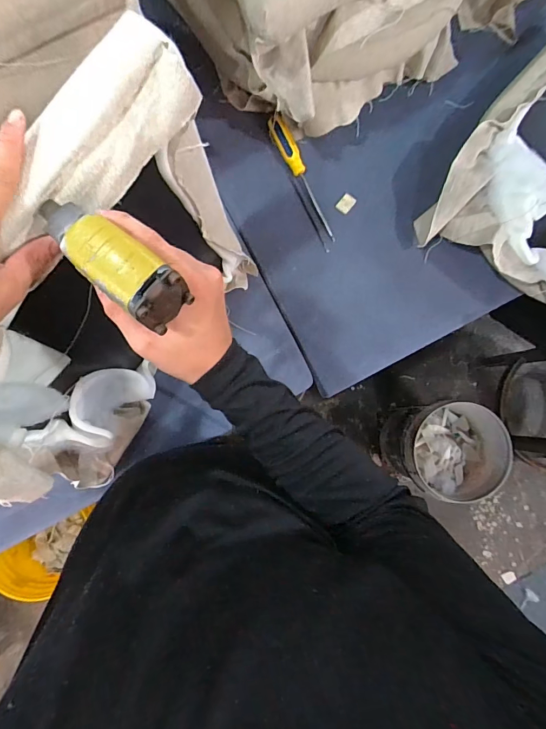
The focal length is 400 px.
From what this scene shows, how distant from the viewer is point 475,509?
4.981 feet

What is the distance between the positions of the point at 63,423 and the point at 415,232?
0.716 meters

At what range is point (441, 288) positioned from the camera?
2.719ft

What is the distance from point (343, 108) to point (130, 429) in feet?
2.169

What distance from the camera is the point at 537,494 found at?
1.485 metres

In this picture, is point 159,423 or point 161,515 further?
point 159,423

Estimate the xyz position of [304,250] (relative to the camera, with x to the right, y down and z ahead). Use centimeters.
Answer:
(5.9, -21.9, 79.2)

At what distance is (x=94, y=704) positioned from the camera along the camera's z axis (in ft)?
0.662

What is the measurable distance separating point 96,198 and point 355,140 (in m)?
0.621

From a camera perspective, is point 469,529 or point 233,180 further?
point 469,529

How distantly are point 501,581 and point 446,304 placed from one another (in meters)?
1.185

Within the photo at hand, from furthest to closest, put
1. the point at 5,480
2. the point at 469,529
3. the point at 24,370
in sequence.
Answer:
the point at 469,529 → the point at 24,370 → the point at 5,480

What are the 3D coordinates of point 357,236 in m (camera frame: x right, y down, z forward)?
(0.162, -0.247, 0.800)

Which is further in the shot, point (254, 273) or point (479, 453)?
point (479, 453)

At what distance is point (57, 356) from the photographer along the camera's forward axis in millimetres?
461

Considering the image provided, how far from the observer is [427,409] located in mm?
1268

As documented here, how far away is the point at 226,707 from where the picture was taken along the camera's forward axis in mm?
201

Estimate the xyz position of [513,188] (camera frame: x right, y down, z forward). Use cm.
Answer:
(41.8, -30.6, 74.0)

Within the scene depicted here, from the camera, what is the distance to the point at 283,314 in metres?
0.791

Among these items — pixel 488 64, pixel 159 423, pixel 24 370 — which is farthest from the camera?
pixel 488 64

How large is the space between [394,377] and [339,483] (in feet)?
4.103

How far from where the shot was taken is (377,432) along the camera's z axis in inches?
61.14

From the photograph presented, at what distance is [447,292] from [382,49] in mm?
425
